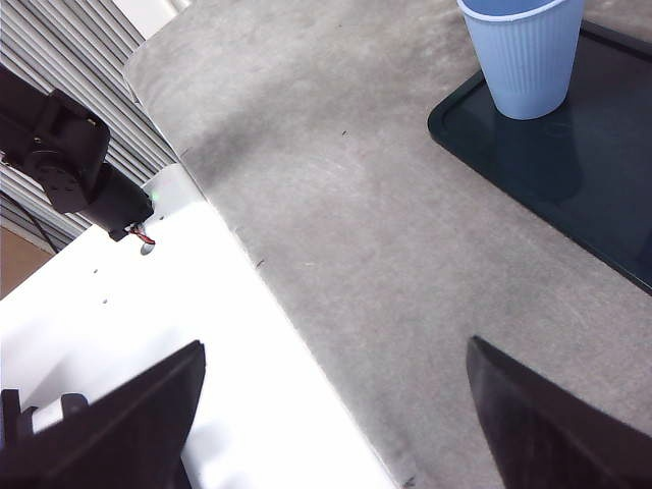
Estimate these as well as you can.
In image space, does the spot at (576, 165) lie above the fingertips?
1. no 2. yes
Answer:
2
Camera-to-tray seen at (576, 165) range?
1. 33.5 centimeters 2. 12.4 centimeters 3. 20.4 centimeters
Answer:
1
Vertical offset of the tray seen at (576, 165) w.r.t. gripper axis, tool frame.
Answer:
Up 0.3 centimeters.
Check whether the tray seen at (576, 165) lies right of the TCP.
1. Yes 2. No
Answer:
1
